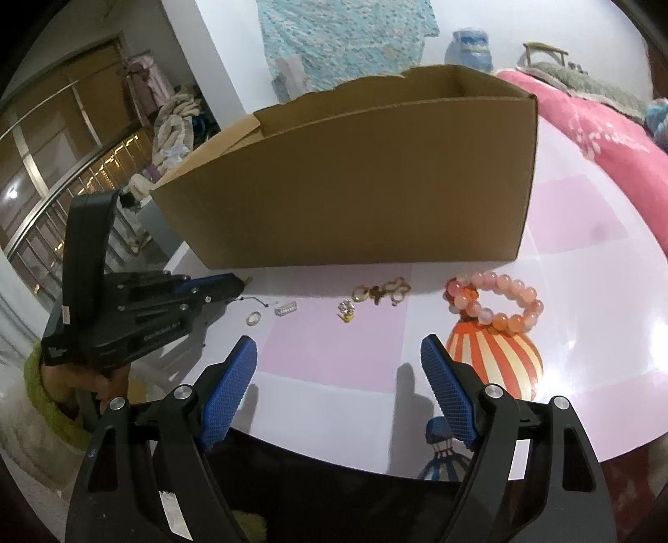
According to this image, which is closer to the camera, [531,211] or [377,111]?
[377,111]

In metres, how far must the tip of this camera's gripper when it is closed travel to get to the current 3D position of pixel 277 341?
0.064

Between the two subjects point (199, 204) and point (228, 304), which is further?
point (228, 304)

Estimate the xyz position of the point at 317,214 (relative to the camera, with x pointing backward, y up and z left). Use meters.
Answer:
(-0.159, 0.037, 0.015)

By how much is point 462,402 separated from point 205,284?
0.652 ft

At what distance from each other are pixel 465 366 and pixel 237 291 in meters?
0.190

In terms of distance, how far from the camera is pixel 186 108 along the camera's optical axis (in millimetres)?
1401

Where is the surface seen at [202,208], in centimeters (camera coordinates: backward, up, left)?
(-17.7, 5.2, 11.1)

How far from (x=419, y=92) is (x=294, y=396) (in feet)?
1.088

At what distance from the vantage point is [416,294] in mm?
161

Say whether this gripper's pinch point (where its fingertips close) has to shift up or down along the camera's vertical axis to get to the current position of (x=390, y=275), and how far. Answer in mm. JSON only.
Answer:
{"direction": "up", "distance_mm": 35}

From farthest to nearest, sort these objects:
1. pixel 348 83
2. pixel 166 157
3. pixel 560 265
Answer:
pixel 166 157, pixel 348 83, pixel 560 265

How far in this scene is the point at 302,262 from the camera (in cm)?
20.6

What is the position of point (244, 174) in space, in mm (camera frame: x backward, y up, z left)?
(-143, 61, 60)

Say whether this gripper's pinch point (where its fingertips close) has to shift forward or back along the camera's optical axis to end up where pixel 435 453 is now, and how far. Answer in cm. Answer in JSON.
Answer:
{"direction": "back", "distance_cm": 3.3}

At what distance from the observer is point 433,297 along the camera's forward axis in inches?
6.12

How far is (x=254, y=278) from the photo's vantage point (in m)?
0.224

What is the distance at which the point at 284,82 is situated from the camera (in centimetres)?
154.1

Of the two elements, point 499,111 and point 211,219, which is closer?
point 499,111

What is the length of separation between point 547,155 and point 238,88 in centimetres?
181.8

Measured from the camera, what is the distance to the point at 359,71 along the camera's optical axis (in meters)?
1.503

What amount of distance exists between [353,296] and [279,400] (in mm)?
85

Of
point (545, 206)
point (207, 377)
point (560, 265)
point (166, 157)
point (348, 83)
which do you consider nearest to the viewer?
point (207, 377)

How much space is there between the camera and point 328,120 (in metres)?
0.106

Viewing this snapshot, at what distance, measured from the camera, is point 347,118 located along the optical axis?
0.339 ft

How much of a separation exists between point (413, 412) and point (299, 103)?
1.170 ft

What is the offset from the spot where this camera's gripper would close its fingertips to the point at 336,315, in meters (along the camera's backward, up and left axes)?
(-0.042, 0.009, 0.005)
